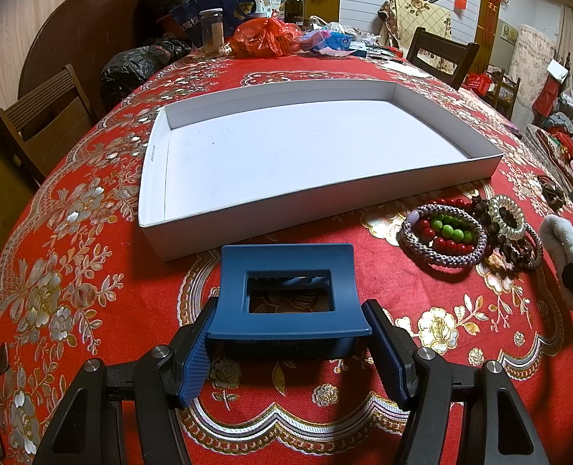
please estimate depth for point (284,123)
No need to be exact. 26 centimetres
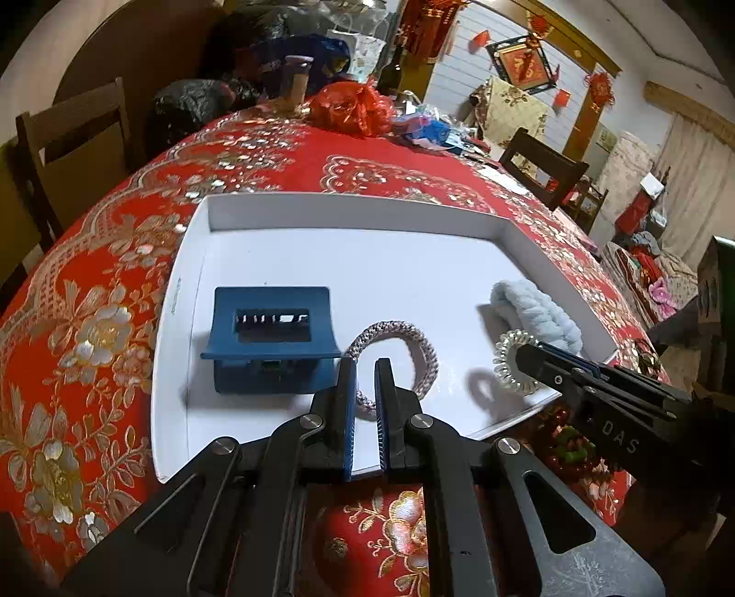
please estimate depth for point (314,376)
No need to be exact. 14 centimetres
